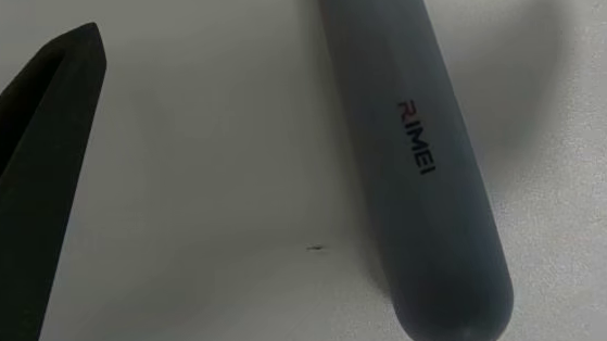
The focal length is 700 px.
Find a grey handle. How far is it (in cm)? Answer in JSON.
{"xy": [417, 165], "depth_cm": 12.6}
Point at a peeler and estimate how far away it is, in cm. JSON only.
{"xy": [441, 257], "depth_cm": 12.7}
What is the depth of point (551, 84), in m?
0.147
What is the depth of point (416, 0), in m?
0.133
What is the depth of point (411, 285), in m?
0.129
